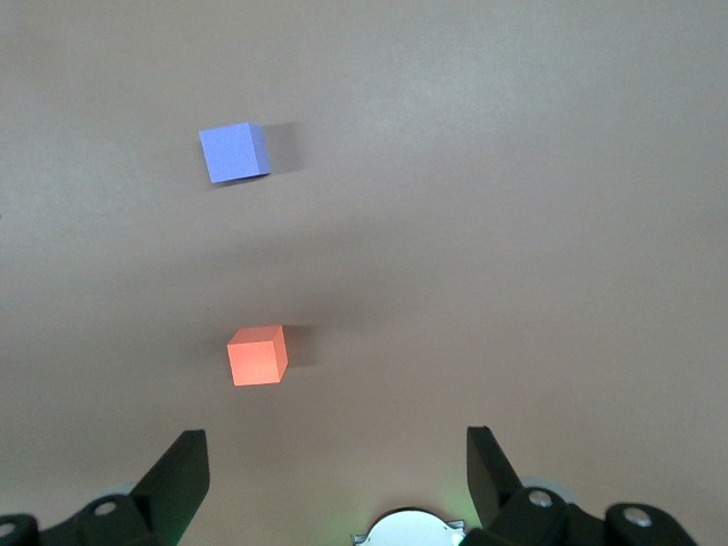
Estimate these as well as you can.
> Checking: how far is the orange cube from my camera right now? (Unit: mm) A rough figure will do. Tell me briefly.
About 579 mm.
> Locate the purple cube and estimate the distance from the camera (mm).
236,154, 509 mm
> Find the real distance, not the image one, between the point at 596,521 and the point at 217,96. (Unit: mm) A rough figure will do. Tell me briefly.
Roughly 582 mm in a straight line.
